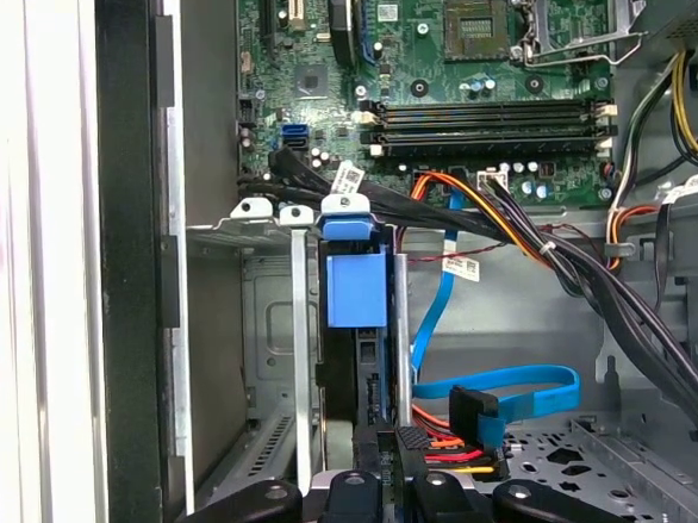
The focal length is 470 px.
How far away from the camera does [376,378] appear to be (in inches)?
6.98

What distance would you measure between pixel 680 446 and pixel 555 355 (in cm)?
8.9

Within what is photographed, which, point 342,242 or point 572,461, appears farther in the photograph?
point 572,461

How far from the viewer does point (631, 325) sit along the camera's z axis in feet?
0.68

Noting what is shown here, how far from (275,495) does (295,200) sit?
0.19m

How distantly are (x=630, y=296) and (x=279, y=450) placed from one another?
0.20m

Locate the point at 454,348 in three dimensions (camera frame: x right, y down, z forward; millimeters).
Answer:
(73, 60, 326)

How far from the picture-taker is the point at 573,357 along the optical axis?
32.1 centimetres

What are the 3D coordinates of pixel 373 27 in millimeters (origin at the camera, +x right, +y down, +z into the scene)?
(16, -156, 315)

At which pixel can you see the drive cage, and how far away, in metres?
[275,331], 0.323 metres

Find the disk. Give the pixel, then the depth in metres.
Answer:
(357, 290), 0.171 metres

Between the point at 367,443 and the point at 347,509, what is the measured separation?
5.5 cm

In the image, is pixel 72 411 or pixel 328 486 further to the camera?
pixel 72 411

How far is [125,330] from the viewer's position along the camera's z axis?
158 millimetres

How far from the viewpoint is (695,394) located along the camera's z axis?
0.19 m

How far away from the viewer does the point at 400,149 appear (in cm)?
29.4

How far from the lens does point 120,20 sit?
6.30 inches

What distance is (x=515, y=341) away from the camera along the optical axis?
0.32 metres

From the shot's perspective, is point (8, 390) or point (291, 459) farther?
point (8, 390)
